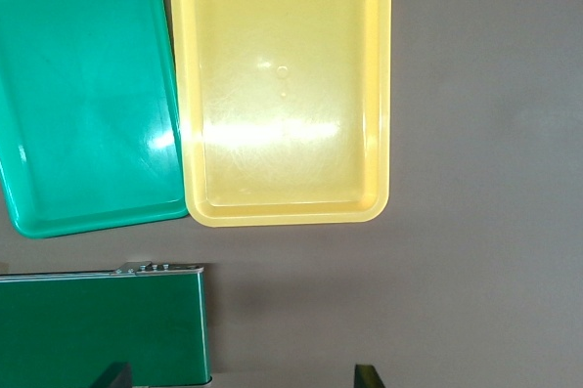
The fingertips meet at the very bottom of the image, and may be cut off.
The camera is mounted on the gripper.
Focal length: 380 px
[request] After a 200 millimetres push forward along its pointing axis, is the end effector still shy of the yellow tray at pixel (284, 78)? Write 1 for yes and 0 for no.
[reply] 1
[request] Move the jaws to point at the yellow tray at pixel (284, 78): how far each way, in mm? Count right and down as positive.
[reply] (29, -225)
